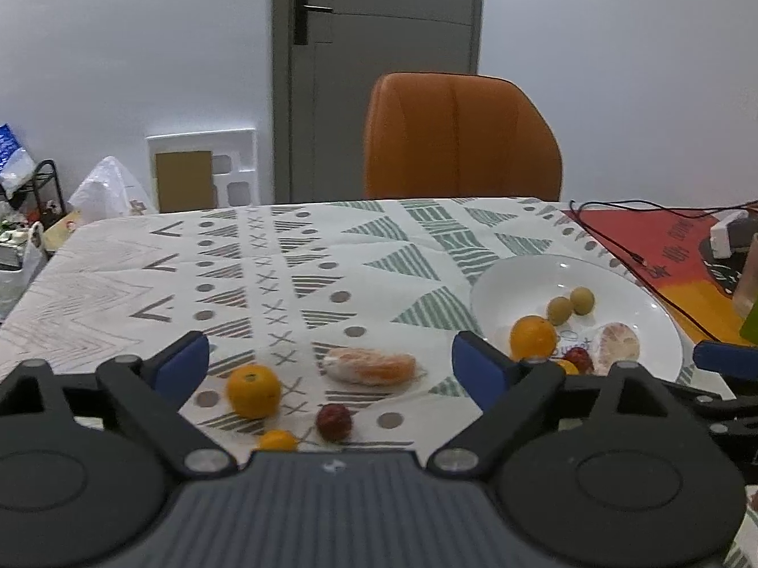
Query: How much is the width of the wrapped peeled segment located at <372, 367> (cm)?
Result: 2.7 centimetres
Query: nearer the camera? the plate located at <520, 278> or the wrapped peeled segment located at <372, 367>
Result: the wrapped peeled segment
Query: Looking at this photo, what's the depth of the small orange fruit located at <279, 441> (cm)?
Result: 23.8 centimetres
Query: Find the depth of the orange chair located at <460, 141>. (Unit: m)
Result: 0.873 metres
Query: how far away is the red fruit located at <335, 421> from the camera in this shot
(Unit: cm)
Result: 25.8 centimetres
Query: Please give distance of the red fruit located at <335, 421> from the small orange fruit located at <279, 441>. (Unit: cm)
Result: 4.0 centimetres
